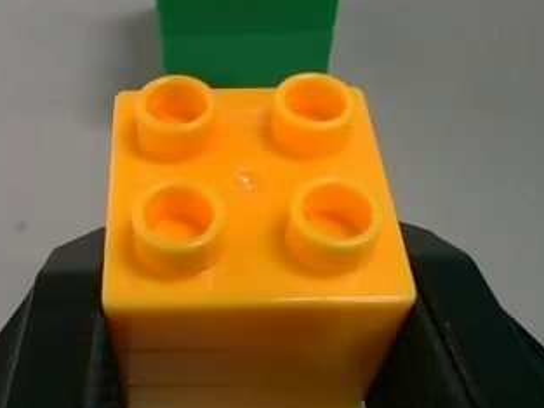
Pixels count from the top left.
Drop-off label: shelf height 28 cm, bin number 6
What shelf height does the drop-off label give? 28 cm
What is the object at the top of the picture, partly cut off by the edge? It is a green block.
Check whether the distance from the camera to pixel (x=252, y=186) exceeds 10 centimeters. No.
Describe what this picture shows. A yellow-orange toy building block with four round studs sits between two dark gripper fingers, with a green block behind it on a pale grey surface.
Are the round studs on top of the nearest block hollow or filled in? The studs are hollow, with open tops.
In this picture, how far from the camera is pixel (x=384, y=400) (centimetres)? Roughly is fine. 8
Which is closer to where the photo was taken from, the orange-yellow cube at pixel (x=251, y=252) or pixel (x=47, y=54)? orange-yellow cube at pixel (x=251, y=252)
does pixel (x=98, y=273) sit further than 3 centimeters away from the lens Yes.
